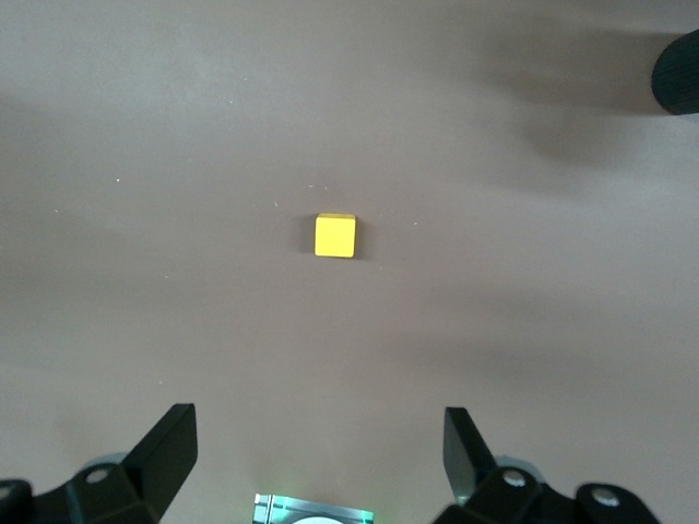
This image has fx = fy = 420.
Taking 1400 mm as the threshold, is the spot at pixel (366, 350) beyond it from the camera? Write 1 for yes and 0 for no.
0
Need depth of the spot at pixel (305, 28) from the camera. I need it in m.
roughly 0.528 m
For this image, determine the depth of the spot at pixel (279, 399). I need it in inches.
roughly 25.6 in
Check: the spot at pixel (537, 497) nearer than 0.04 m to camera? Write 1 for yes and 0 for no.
0
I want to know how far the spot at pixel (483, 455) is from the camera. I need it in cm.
roughly 11.5 cm
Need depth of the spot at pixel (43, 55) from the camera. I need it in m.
roughly 0.541 m
